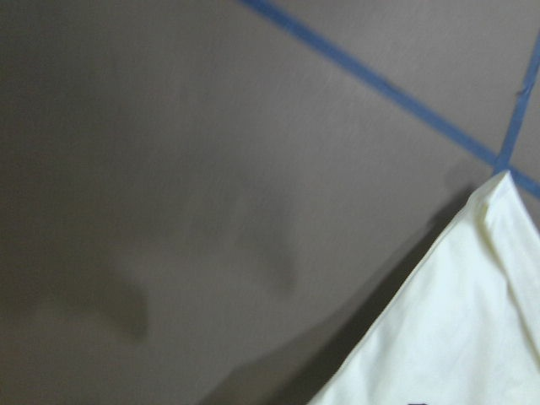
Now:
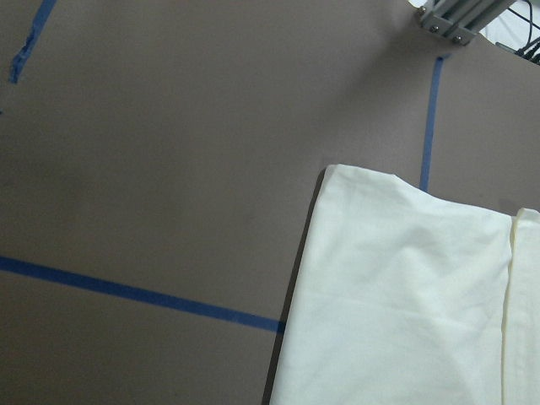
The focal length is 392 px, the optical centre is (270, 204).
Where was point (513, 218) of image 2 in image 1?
out of view
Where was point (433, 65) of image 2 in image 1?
out of view
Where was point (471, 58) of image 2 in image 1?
out of view
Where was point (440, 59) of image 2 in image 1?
out of view
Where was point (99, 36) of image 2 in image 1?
out of view
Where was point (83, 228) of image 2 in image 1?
out of view
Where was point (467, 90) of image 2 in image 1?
out of view
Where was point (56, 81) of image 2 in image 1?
out of view
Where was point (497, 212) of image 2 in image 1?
out of view
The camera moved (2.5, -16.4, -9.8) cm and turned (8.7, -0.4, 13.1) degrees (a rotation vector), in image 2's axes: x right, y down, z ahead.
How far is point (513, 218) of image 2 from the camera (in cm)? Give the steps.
Same point in image 1: out of view, so can't triangulate
Estimated depth ≈ 43.8 cm
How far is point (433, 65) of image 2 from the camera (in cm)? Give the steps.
Same point in image 1: out of view, so can't triangulate
Estimated depth ≈ 46.0 cm
